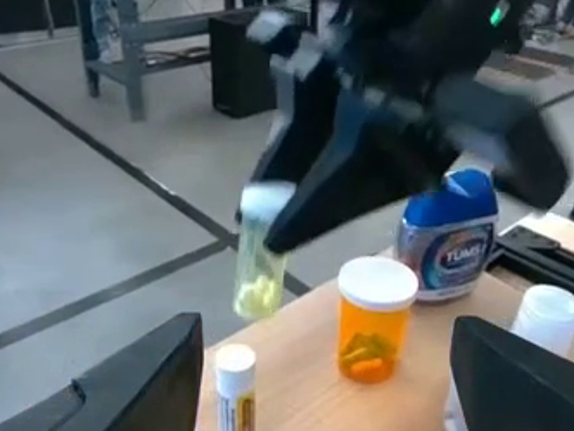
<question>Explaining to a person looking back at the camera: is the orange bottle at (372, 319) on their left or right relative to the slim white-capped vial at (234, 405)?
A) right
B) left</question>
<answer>B</answer>
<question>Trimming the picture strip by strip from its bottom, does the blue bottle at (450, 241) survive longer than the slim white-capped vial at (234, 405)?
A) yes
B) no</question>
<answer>A</answer>
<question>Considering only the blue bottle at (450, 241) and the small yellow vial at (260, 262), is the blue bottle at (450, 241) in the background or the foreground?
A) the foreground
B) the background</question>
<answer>B</answer>
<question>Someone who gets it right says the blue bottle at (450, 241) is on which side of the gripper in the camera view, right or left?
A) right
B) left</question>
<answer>A</answer>
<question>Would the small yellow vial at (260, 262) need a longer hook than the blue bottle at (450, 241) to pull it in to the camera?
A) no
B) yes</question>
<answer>A</answer>
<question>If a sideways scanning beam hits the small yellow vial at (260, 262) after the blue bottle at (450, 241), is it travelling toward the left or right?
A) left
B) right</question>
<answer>A</answer>
